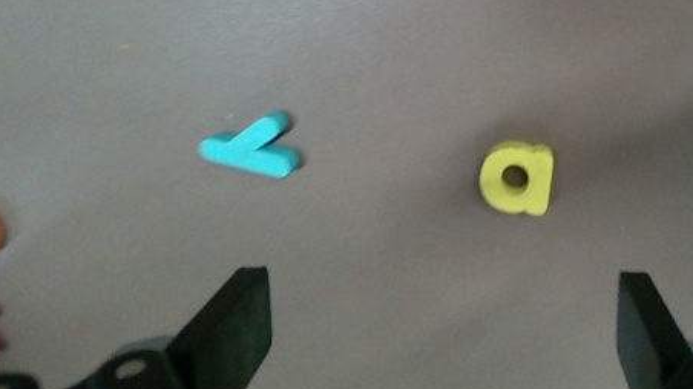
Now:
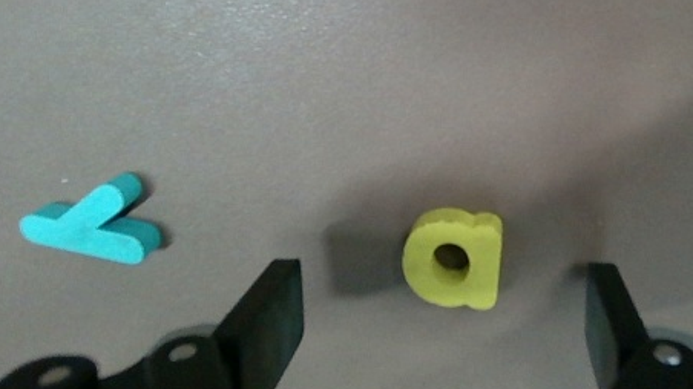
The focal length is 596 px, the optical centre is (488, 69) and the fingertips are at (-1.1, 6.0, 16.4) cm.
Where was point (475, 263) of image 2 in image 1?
[532, 180]
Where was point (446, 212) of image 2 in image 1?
[513, 142]
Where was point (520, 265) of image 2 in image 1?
[565, 183]
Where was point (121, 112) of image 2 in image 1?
[277, 65]
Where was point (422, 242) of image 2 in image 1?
[495, 163]
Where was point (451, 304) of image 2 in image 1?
[513, 210]
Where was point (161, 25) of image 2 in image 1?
[312, 2]
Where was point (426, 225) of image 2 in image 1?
[499, 151]
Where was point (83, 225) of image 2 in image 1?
[245, 148]
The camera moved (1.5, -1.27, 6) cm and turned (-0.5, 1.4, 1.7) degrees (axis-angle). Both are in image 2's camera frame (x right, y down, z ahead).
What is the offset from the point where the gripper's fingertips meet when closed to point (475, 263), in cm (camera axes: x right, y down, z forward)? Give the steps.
Match in image 1: (532, 180)
Lens distortion: small
With the camera's turn undone = (532, 180) rotated by (0.5, -1.4, -1.7) degrees = (521, 173)
Parallax in y = 173 - 263 = -90 px
Pixels from centre = 173 - 69 = 104 px
Depth = (focal length · move down - pixels from centre · move ahead) / parallax = (596 · (-1.27) - 104 · 6) / (-90) = (-756.92 - 624) / (-90) = -1380.92 / (-90) = 15.3 cm
Right of the camera = (x - centre x) · depth / focal length = (475 - 488) · 15.3 / 596 = -0.3 cm
Down from the camera = (y - centre y) · depth / focal length = (263 - 69) · 15.3 / 596 = 5.0 cm
Offset = (right, down, depth) - fingertips = (-0.3, 5.0, 15.3) - (-1.1, 6.0, 16.4) = (0.8, -1.0, -1.1) cm
Between the fingers? maybe
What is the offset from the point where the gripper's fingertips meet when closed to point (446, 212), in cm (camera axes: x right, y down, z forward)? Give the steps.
Match in image 1: (513, 142)
Lens distortion: small
With the camera's turn undone = (513, 142) rotated by (0.5, -1.4, -1.7) degrees = (500, 136)
Parallax in y = 136 - 212 = -76 px
Pixels from centre = 136 - 69 = 67 px
Depth = (focal length · move down - pixels from centre · move ahead) / parallax = (596 · (-1.27) - 67 · 6) / (-76) = (-756.92 - 402) / (-76) = -1158.92 / (-76) = 15.2 cm
Right of the camera = (x - centre x) · depth / focal length = (446 - 488) · 15.2 / 596 = -1.1 cm
Down from the camera = (y - centre y) · depth / focal length = (212 - 69) · 15.2 / 596 = 3.6 cm
Offset = (right, down, depth) - fingertips = (-1.1, 3.6, 15.2) - (-1.1, 6.0, 16.4) = (0.0, -2.4, -1.2) cm
Between the fingers? no
